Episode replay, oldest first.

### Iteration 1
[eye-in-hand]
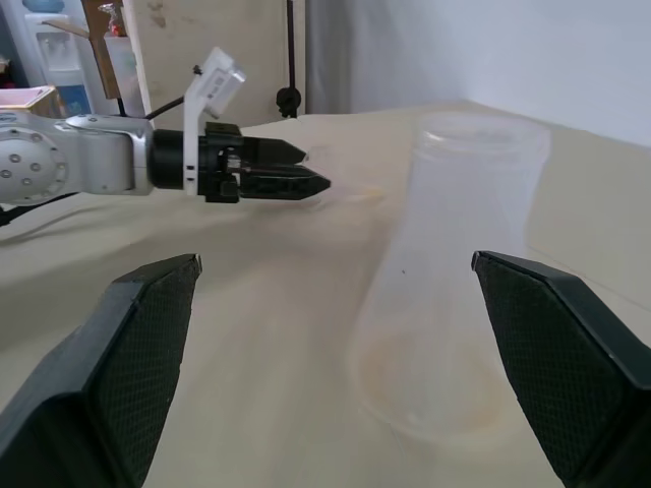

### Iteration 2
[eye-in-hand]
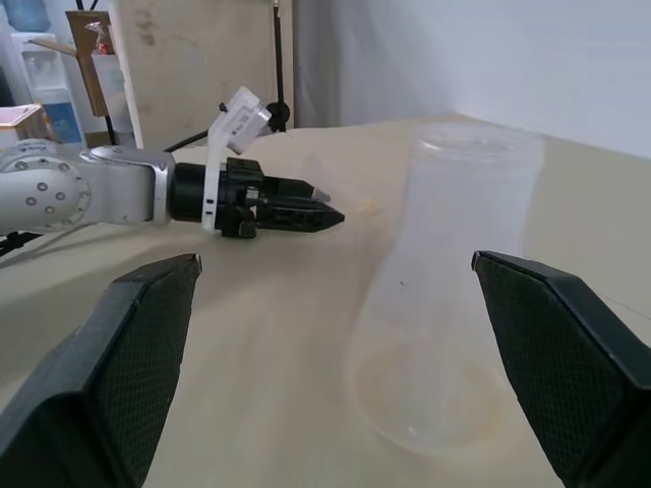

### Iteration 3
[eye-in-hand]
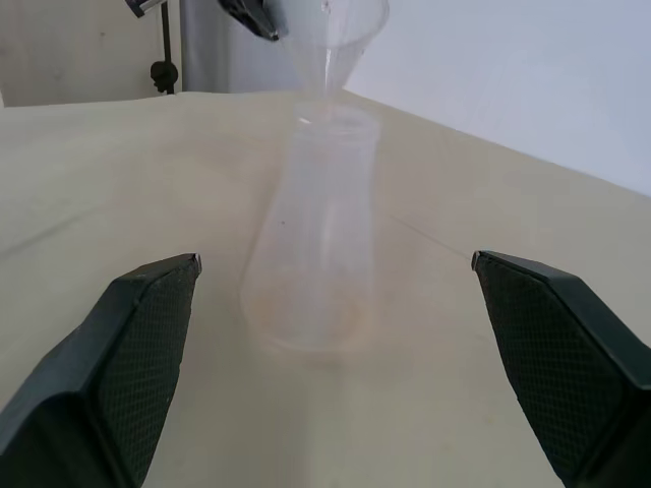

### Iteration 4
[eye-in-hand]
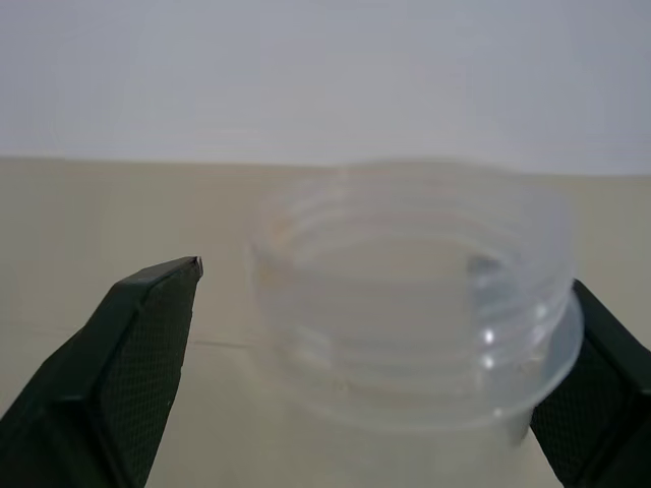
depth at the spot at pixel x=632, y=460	6 centimeters
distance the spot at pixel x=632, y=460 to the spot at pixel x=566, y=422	1 centimeter
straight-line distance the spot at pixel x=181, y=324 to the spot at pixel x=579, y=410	8 centimeters
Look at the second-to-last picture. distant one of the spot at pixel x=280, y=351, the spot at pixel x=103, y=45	the spot at pixel x=103, y=45
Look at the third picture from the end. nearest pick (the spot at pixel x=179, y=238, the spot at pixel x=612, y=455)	the spot at pixel x=612, y=455
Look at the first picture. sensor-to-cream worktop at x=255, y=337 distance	24 centimeters
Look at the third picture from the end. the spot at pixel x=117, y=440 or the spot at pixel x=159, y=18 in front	the spot at pixel x=117, y=440
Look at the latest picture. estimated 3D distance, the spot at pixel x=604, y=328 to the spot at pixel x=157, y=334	8 centimeters
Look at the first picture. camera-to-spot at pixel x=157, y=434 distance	8 centimeters
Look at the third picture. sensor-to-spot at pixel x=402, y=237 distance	33 centimeters
